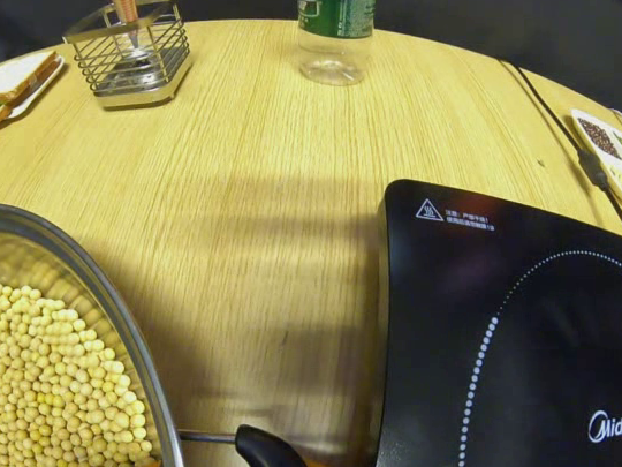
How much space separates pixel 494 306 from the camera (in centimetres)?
14.3

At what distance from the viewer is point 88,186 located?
0.23 m

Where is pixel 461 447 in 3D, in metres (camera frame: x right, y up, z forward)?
(0.062, -0.083, 0.107)

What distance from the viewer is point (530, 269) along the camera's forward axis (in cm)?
15.6

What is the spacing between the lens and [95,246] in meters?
0.20

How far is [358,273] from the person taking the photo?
0.20m

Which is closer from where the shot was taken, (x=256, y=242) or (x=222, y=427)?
(x=222, y=427)

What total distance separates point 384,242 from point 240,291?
81mm

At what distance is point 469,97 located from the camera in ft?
1.12

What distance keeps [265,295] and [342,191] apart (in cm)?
9.4

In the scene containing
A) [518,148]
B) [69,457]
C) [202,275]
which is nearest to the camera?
[69,457]

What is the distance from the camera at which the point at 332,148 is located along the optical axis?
0.861 feet

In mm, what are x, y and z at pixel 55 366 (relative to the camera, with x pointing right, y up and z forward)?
(-128, -72, 142)

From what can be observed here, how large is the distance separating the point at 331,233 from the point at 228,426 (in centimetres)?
13.2

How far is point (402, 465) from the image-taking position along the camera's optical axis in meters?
0.10

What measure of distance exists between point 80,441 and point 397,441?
0.15 meters

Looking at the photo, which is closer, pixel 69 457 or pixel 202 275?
pixel 69 457

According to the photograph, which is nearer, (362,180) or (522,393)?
(522,393)

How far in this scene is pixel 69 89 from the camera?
308 mm

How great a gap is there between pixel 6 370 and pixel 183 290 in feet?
0.38

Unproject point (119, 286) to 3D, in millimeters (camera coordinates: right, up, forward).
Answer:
(-107, -31, 186)

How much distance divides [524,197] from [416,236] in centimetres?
16.8

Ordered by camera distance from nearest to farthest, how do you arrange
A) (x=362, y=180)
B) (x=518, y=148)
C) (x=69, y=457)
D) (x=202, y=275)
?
(x=69, y=457)
(x=202, y=275)
(x=362, y=180)
(x=518, y=148)
